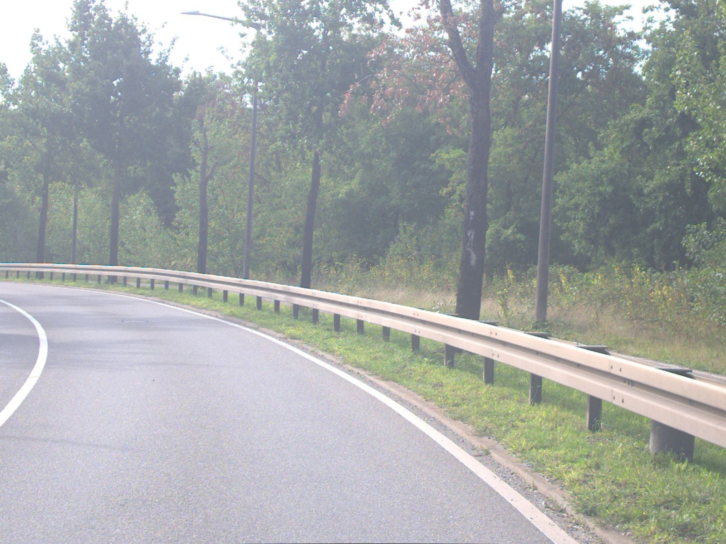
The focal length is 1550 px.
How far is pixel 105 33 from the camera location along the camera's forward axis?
53477 millimetres

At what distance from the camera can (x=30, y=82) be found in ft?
221

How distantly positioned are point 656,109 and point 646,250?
4329 millimetres

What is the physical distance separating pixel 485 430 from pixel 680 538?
4.89 meters

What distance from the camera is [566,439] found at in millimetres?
11727

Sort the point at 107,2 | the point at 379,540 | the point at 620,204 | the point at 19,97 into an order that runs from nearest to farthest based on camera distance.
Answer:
the point at 379,540, the point at 620,204, the point at 107,2, the point at 19,97

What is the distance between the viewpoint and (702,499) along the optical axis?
8488 mm

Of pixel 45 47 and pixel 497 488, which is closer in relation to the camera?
pixel 497 488

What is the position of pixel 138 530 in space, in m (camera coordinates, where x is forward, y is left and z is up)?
(8.52, 1.23, -1.41)

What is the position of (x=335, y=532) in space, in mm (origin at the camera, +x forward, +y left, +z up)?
(8435, 151, -1404)

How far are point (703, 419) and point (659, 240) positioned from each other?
36.4m

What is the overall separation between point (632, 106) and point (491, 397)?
41.3 meters

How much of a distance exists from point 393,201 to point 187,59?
10.5 meters

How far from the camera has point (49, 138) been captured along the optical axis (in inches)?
2573

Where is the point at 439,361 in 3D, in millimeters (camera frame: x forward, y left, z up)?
(19759, -971, -1124)

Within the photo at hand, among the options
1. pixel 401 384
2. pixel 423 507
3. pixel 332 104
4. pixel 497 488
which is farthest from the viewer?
pixel 332 104

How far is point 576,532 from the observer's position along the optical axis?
27.6ft

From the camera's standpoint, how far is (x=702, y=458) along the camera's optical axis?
9737 millimetres

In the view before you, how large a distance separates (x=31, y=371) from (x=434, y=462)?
998cm

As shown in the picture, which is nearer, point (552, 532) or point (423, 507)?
point (552, 532)

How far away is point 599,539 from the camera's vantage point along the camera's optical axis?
8.06 metres

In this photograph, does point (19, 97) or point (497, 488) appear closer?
point (497, 488)

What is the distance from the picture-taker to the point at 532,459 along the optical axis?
10698 mm
